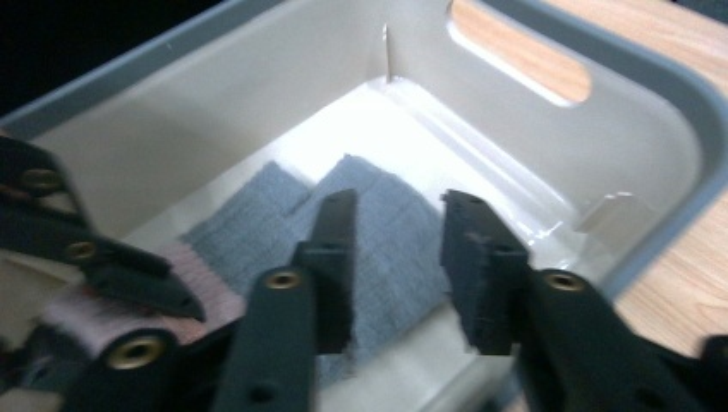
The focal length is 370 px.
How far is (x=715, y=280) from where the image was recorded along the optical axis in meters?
0.177

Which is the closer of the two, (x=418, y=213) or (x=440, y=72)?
(x=418, y=213)

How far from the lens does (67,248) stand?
0.108 meters

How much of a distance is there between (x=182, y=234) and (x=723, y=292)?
27.4 centimetres

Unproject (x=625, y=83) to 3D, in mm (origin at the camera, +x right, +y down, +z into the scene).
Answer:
(100, -47, 141)

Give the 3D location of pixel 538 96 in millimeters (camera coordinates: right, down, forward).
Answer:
(84, -52, 178)

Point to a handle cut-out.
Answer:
(524, 66)

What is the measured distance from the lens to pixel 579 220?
0.193m

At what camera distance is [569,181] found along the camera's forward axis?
191 millimetres

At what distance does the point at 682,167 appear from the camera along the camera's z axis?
0.130 metres

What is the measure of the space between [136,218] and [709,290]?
29.8cm

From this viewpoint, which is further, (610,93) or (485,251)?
(610,93)

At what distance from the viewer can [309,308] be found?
0.209ft

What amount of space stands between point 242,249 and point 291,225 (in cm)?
2.8

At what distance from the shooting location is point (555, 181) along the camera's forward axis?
199mm

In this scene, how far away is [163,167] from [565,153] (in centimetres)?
21.0

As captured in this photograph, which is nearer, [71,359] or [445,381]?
[71,359]

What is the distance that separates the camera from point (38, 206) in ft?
0.347
